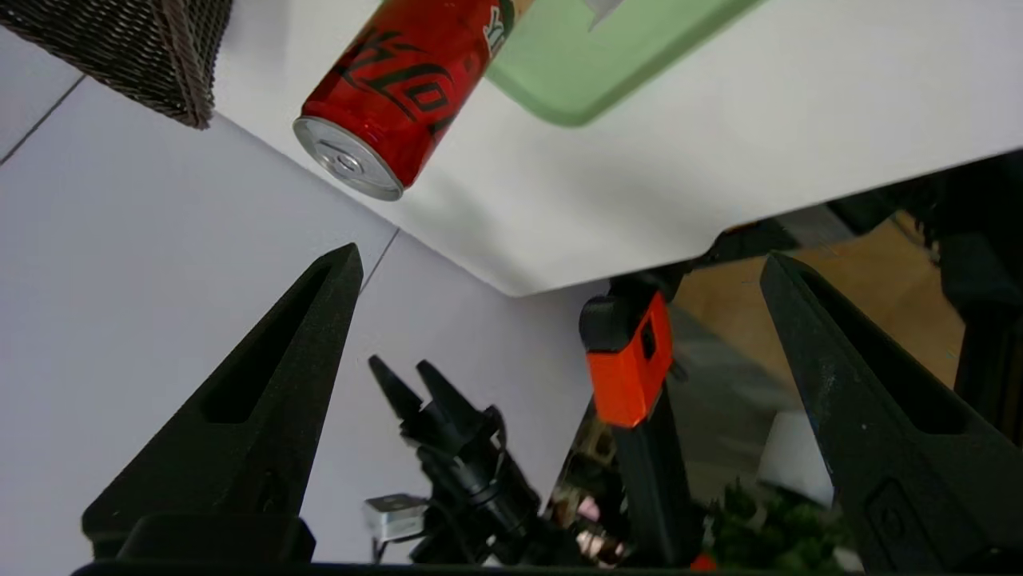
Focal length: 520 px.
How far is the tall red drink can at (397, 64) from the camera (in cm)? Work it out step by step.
Physical size ≈ 5.2 cm
Endpoints: (356, 37), (461, 106)
Apparent size = sqrt((461 - 356)^2 + (106 - 37)^2) = 126 px
Distance = focal length * physical size / apparent size = 520 * 5.2 / 126 = 21.5 cm
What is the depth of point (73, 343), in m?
0.575
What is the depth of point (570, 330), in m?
0.878
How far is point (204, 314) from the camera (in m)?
0.636
